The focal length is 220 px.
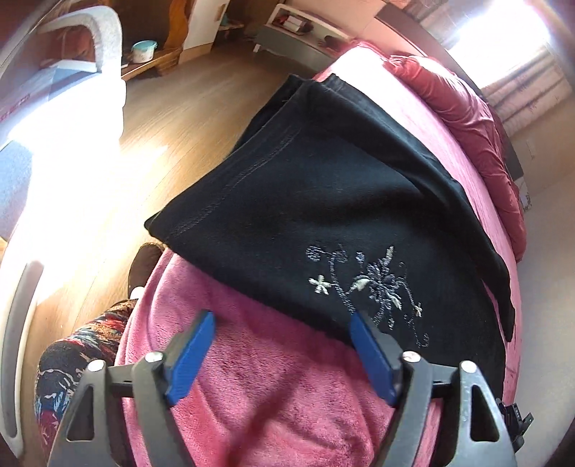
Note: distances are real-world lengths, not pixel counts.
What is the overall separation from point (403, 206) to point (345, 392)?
0.181 metres

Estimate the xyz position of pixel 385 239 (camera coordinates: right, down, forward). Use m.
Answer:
(0.089, -0.010, 0.175)

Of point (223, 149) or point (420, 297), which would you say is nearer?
point (420, 297)

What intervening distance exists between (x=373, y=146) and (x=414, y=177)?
0.062 m

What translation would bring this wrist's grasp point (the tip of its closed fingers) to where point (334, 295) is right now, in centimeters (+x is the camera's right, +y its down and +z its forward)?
(3.4, -0.6, 0.6)

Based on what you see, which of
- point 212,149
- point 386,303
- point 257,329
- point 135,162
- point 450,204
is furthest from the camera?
point 212,149

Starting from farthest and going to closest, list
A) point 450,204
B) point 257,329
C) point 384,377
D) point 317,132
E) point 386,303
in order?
point 450,204 → point 317,132 → point 386,303 → point 257,329 → point 384,377

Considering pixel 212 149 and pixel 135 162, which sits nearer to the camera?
pixel 135 162

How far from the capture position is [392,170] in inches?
8.25

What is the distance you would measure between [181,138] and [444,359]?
0.887 metres

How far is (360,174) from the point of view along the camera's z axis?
0.608 feet

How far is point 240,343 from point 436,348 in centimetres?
19.5

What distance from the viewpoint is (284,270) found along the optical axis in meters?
0.130

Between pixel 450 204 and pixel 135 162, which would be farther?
pixel 135 162

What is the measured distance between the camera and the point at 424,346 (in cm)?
16.2

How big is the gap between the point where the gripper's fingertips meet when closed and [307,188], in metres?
0.086

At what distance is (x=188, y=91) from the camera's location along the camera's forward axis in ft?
2.401

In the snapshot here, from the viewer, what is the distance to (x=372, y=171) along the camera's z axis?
19.5 centimetres

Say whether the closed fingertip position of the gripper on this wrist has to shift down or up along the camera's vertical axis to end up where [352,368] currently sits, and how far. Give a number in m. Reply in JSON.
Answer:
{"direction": "down", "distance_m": 0.049}

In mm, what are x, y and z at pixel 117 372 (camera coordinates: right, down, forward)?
(-64, 48, 58)

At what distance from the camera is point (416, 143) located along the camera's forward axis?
29.6 cm

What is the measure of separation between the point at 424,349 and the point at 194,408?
0.196m

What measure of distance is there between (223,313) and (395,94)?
639 millimetres

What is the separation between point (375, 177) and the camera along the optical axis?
0.625 ft

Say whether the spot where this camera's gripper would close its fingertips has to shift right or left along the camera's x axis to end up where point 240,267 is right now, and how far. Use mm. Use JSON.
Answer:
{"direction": "left", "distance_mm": 23}

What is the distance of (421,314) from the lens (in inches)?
6.70

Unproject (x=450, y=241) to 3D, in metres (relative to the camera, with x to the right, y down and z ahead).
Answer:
(0.225, -0.012, 0.232)
